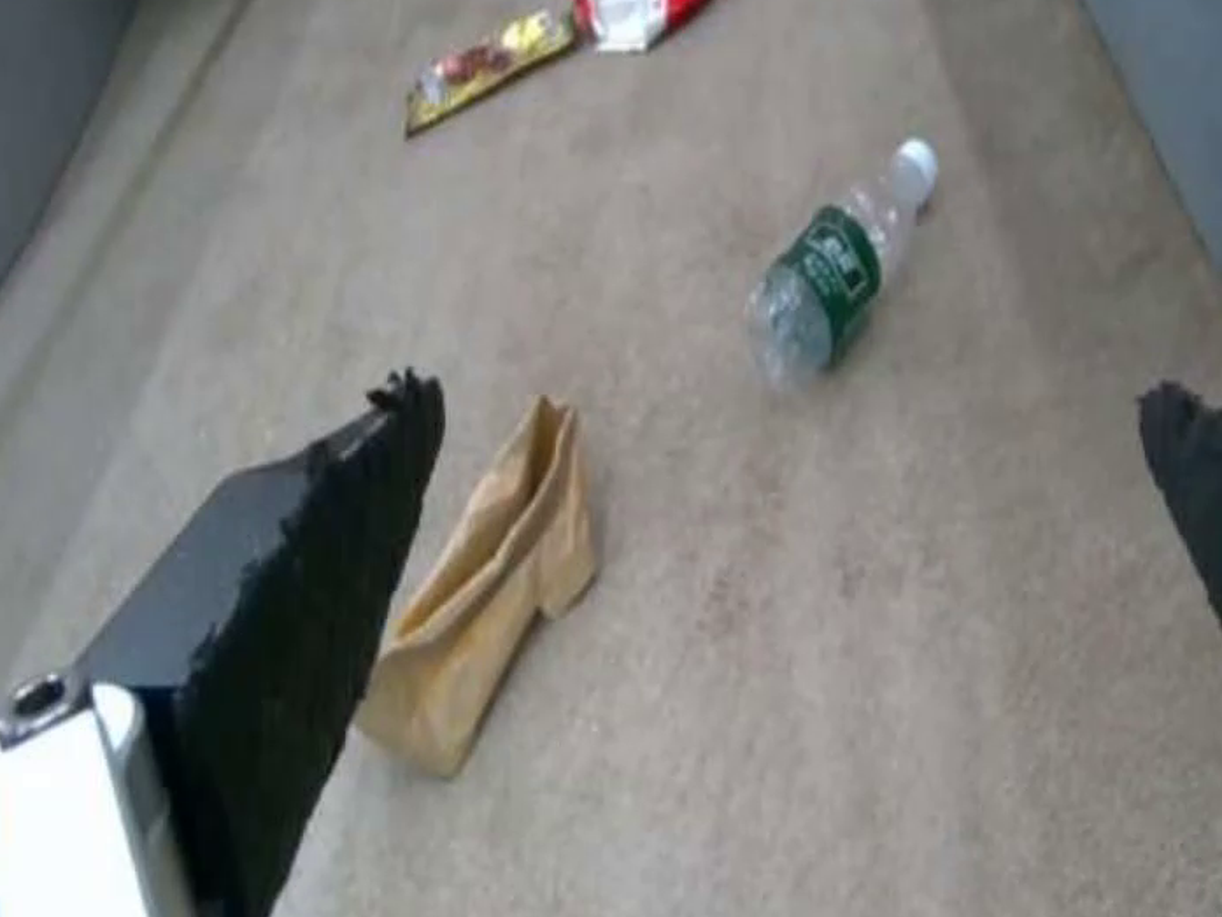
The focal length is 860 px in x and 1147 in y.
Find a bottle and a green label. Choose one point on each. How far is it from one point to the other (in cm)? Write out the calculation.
Bottle: at (809, 305), depth ≈ 53.4 cm
Green label: at (838, 262), depth ≈ 54.3 cm
Offset in the image plane ≈ 2.9 cm
Depth offset = 54.3 - 53.4 = 0.9 cm
Straight-line distance = √(offset in the image plane² + depth offset²) = √(2.9² + 0.9²) = 3.0 cm
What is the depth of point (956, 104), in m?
0.68
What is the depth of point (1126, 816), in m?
0.38
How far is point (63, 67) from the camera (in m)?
1.22
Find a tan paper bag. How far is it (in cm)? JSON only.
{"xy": [516, 560], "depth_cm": 51.6}
